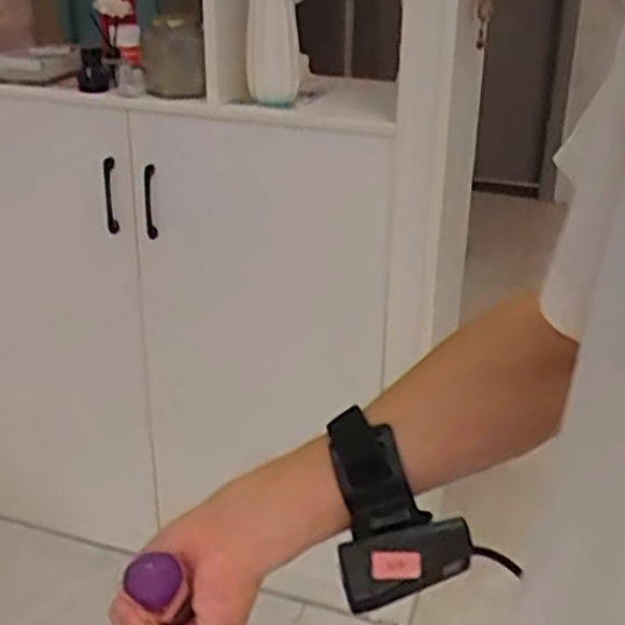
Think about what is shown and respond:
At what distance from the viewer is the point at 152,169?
1.32 meters

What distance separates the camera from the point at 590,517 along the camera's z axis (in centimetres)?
30.7

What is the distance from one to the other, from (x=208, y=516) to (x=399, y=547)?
10.7 cm

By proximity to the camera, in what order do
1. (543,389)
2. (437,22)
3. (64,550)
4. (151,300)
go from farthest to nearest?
(64,550) → (151,300) → (437,22) → (543,389)

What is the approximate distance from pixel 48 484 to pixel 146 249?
78.6cm

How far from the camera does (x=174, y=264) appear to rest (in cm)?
146.4

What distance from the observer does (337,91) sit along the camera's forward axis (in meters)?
1.44

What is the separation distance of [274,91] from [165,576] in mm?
942

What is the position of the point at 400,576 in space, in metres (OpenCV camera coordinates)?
(0.045, 0.135, 0.434)

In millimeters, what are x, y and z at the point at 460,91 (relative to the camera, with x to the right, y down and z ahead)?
(218, -324, 1206)

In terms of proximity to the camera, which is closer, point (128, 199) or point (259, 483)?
point (259, 483)

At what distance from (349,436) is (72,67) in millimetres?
1163

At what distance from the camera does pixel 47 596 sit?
1.83 meters

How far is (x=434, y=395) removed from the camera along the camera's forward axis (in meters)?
0.46

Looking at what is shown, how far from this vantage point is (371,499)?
45.2 centimetres

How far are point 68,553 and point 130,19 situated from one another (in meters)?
1.19

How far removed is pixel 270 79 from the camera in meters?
1.25

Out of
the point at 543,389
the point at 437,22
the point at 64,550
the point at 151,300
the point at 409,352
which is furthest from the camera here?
the point at 64,550

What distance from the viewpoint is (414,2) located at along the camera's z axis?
3.557 ft

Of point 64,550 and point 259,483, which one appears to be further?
point 64,550

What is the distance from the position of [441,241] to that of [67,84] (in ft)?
2.26

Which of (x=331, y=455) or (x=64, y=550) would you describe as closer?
(x=331, y=455)

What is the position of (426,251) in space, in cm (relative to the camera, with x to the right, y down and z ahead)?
(17.0, -9.2, 123.8)
